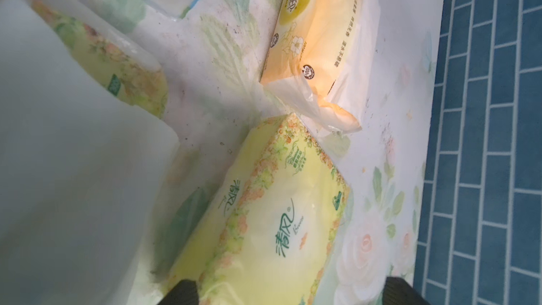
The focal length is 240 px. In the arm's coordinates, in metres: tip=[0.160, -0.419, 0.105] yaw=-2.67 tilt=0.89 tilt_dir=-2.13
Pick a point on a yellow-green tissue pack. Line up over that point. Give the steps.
Yellow-green tissue pack: at (255, 254)
Where the gripper would land: (225, 243)
Gap right in the image: about 0.016 m
Gap up in the image: about -0.010 m
Image right, in the arm's axes = (cos(yaw), sin(yaw)) = (cos(-2.67), sin(-2.67)) = (-0.891, -0.454)
Image up, in the arm's axes = (-sin(yaw), cos(yaw)) = (0.454, -0.891)
Move = gap right * image right + gap up * image up = 0.016 * (-0.891, -0.454) + (-0.010) * (0.454, -0.891) = (-0.019, 0.002) m
New position = tip + move = (0.160, -0.419) + (-0.019, 0.002) = (0.141, -0.417) m
Distance to move = sqrt((-0.019)^2 + 0.002^2) = 0.019 m
Lined up to begin with (within 0.02 m)? 0.019 < 0.02, so yes
